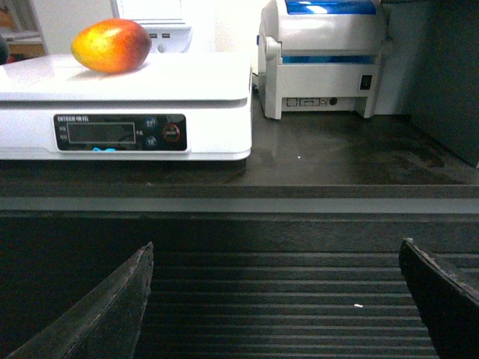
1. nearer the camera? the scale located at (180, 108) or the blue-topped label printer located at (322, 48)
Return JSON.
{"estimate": "scale"}
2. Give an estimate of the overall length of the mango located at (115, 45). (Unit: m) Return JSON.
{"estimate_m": 0.092}
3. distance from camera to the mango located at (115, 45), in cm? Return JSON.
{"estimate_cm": 33.2}
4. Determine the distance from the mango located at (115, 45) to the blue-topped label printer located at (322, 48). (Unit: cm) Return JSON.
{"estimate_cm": 27.0}
